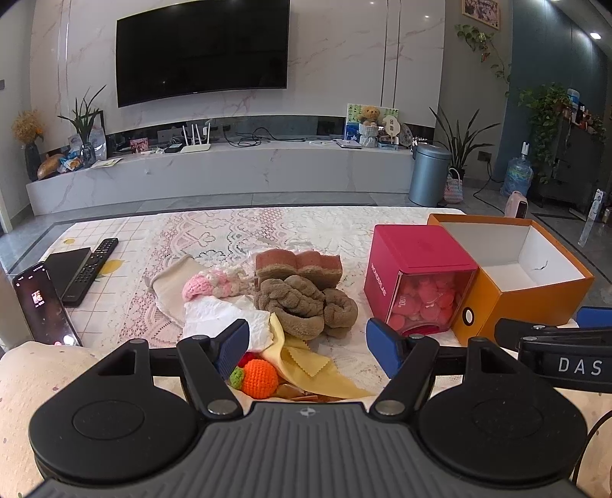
| the orange crochet fruit seen at <260, 377> range from camera | 257 mm. |
| true distance the brown towel seen at <302, 303> to the dark tablet seen at <66, 263> | 528 mm. |
| how much farther the red-brown sponge seen at <298, 263> is than the yellow cloth seen at <306, 363> | 76 mm. |
| spatial distance the surface at <221, 237> to the yellow cloth seen at <306, 363> | 364 mm. |
